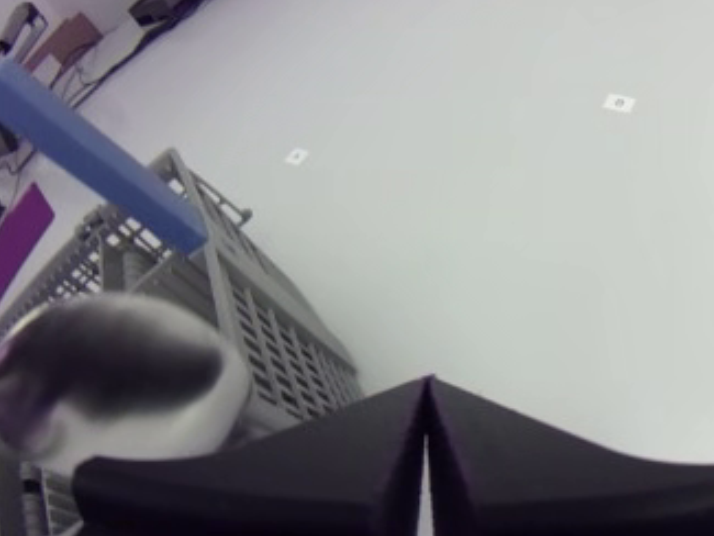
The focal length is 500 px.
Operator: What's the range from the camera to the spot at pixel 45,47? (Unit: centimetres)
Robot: 171.1 cm.
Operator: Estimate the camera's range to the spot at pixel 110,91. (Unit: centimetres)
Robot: 78.8 cm.
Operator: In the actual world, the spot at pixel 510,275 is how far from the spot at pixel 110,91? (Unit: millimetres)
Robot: 826 mm.
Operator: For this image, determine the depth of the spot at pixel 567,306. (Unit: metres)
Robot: 0.216 m.
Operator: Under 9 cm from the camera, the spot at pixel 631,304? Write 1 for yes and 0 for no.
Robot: 0
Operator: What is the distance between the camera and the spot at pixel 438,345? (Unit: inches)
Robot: 9.3 in.
